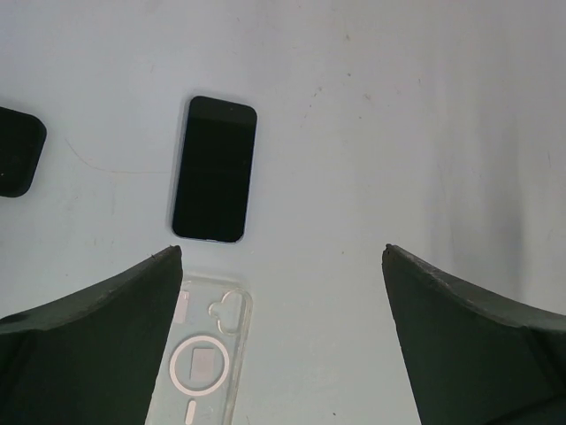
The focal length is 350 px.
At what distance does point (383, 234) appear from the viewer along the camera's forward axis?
40.5cm

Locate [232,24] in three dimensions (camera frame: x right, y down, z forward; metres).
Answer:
(-0.060, -0.213, 0.383)

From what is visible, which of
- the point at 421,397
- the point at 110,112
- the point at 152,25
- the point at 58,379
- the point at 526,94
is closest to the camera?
the point at 58,379

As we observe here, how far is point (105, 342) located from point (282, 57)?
0.38m

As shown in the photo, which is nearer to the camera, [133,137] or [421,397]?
[421,397]

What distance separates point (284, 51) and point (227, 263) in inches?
9.84

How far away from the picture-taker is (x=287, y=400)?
343 millimetres

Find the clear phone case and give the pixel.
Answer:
[205,354]

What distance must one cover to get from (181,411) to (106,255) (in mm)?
157

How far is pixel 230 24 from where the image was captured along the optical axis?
0.38 meters

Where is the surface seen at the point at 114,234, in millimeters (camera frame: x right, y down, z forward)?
(-158, 17, 316)

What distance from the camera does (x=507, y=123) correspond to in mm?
496

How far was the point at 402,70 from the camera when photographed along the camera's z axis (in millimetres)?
450

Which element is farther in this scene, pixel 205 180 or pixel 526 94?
pixel 526 94

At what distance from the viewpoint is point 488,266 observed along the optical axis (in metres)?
0.45

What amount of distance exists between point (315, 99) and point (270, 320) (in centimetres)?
25.2

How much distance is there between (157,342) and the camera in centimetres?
12.2

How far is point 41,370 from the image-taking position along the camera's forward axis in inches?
2.54
